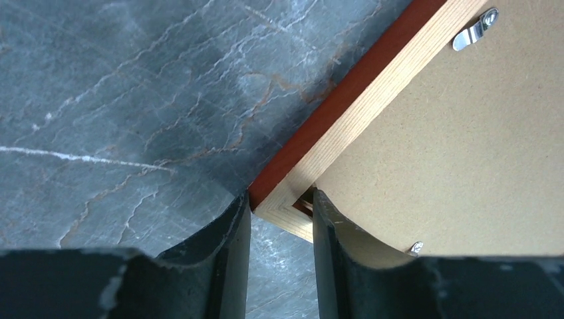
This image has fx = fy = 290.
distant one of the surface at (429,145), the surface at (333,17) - The surface at (429,145).
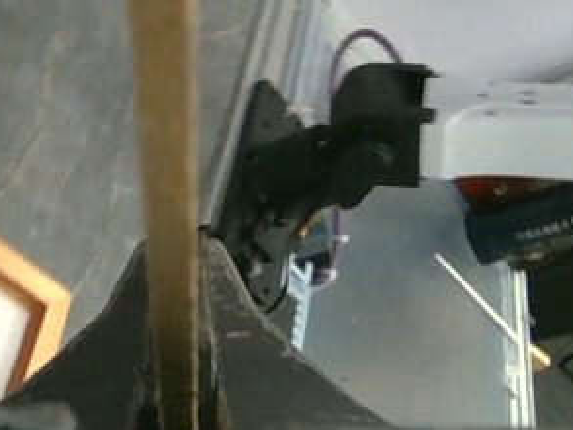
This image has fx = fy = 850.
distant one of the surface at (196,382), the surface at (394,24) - The surface at (394,24).
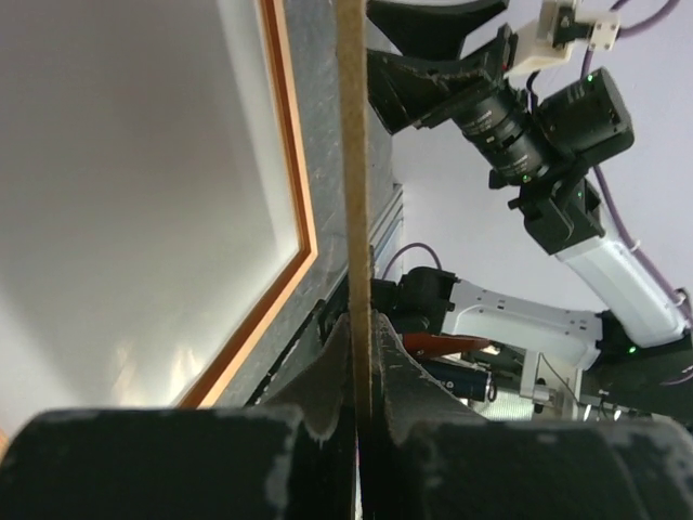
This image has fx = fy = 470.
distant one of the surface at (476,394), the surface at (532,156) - The surface at (476,394).
